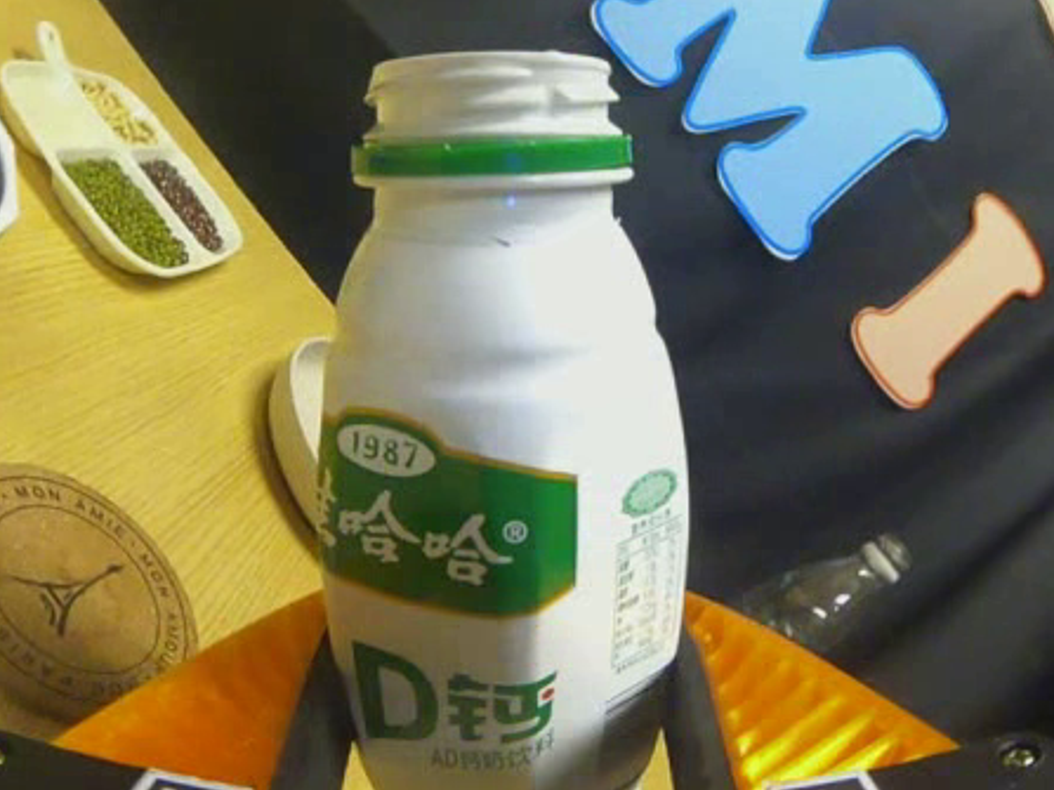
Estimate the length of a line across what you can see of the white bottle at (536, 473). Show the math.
Real size ≈ 5.1 cm
Edges: (319, 489), (684, 463)
Size in the image = √((684 − 319)² + (489 − 463)²) = 366 px
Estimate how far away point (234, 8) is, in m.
0.740
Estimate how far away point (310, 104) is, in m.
0.764
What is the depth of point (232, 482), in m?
0.300
